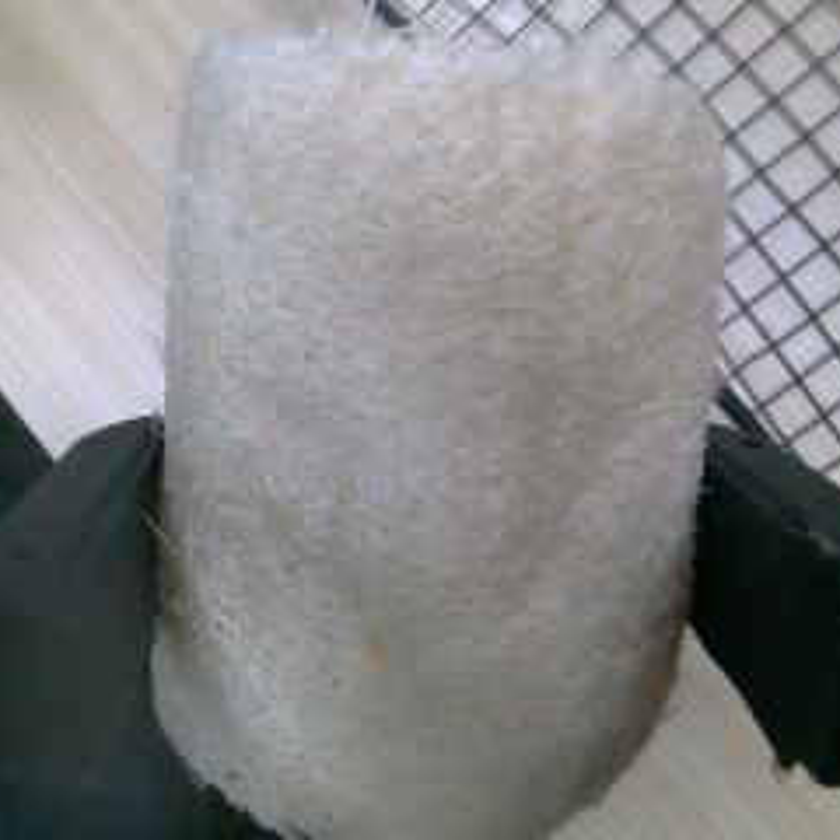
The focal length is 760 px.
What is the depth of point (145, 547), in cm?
8.6
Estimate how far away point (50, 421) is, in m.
0.298
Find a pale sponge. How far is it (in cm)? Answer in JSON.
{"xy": [446, 246], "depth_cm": 6.4}
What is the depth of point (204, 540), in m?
0.079
